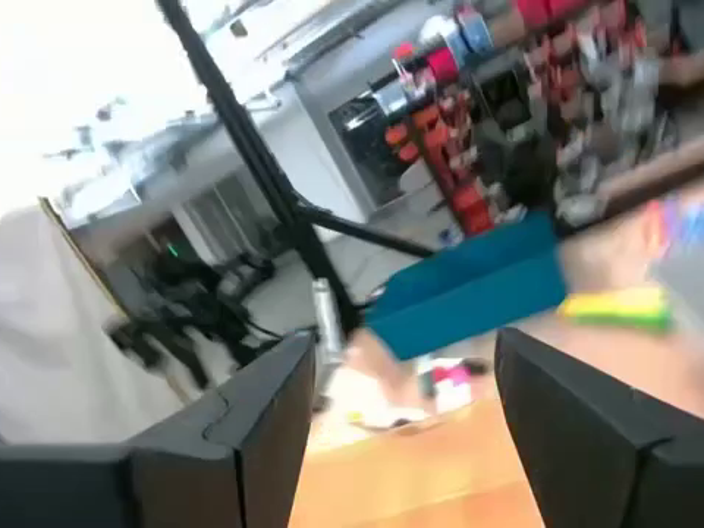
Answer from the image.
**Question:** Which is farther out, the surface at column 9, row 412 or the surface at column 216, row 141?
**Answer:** surface at column 216, row 141

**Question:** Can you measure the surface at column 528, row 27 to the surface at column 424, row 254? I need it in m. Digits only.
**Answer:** 1.70

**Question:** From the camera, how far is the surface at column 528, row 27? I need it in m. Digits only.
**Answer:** 2.00

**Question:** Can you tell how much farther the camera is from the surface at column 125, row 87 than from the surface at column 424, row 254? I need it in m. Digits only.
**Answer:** 3.14

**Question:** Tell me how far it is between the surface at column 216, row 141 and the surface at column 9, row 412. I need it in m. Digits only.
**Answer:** 3.28

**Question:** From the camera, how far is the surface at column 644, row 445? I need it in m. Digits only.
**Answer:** 0.06

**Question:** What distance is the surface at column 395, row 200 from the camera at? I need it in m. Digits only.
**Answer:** 4.52

